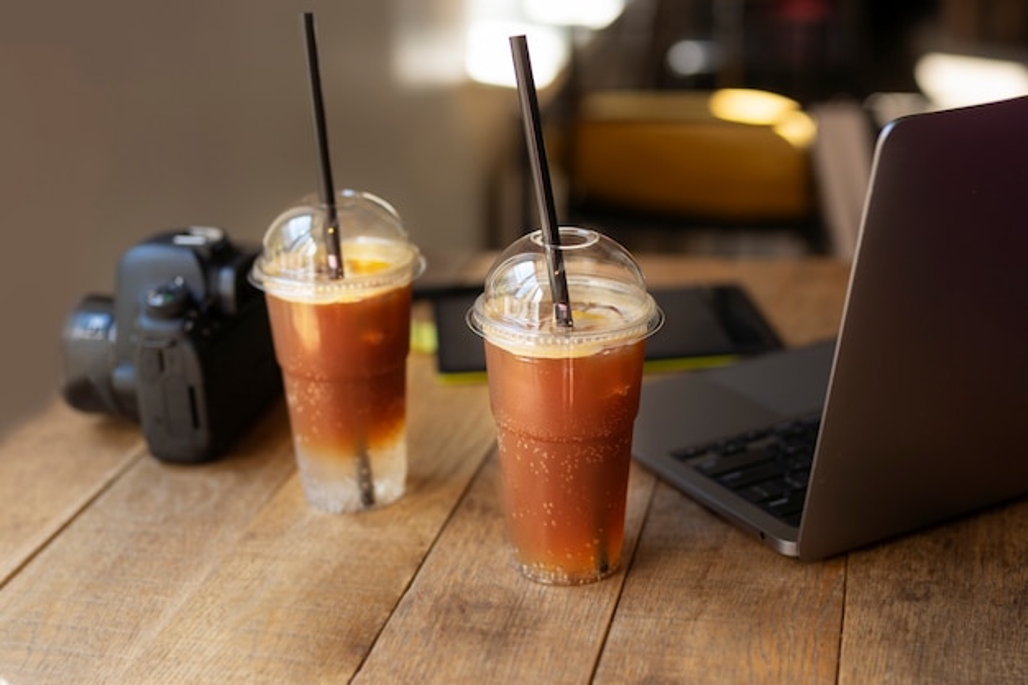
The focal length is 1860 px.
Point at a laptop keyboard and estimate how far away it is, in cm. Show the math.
Pixel: (762, 465)
Endpoints: (675, 457), (810, 465)
Apparent span = sqrt((810 - 675)^2 + (465 - 457)^2) = 135 px
Actual span ≈ 7.1 cm
Depth = focal length * actual span / apparent span = 1860 * 7.1 / 135 = 97.8 cm
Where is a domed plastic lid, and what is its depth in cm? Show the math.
Pixel: (588, 296)
Endpoints: (475, 303), (649, 294)
Apparent span = sqrt((649 - 475)^2 + (303 - 294)^2) = 174 px
Actual span ≈ 8.2 cm
Depth = focal length * actual span / apparent span = 1860 * 8.2 / 174 = 87.7 cm
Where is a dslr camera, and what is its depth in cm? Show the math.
Pixel: (176, 345)
Endpoints: (156, 455), (196, 227)
Apparent span = sqrt((196 - 156)^2 + (455 - 227)^2) = 231 px
Actual span ≈ 12.8 cm
Depth = focal length * actual span / apparent span = 1860 * 12.8 / 231 = 103.1 cm
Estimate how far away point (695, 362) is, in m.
1.149
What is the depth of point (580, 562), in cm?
89.4
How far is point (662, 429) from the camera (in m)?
1.032
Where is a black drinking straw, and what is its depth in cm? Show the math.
Pixel: (334, 224)
Endpoints: (304, 12), (368, 505)
Apparent span = sqrt((368 - 304)^2 + (505 - 12)^2) = 497 px
Actual span ≈ 25.9 cm
Depth = focal length * actual span / apparent span = 1860 * 25.9 / 497 = 96.9 cm
